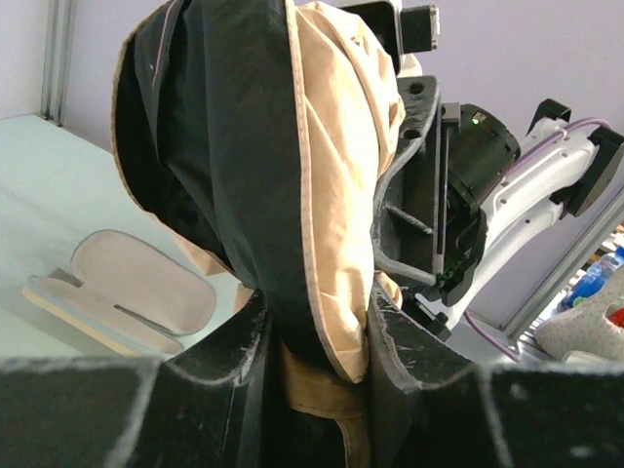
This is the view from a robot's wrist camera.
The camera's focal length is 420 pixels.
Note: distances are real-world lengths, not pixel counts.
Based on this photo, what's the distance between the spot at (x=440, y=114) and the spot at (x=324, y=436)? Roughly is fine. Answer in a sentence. The Euclidean distance from the spot at (x=440, y=114) to the spot at (x=324, y=436) measures 17 cm.
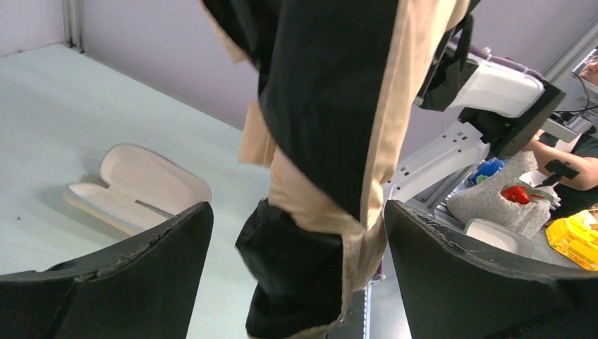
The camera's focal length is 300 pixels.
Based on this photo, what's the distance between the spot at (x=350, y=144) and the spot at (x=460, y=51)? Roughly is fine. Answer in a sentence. The Euclidean distance from the spot at (x=350, y=144) to the spot at (x=460, y=51) measures 25 cm.
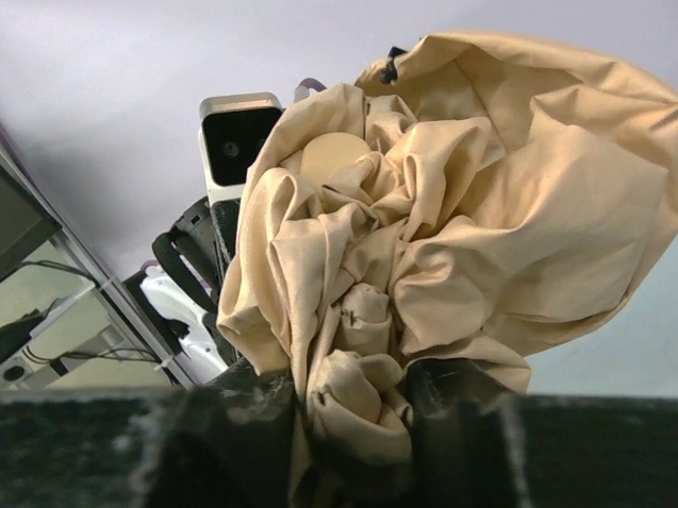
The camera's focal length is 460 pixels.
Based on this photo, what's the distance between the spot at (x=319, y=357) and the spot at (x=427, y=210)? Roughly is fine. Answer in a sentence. The Euclidean distance from the spot at (x=319, y=357) to the spot at (x=427, y=210) measures 4 cm.
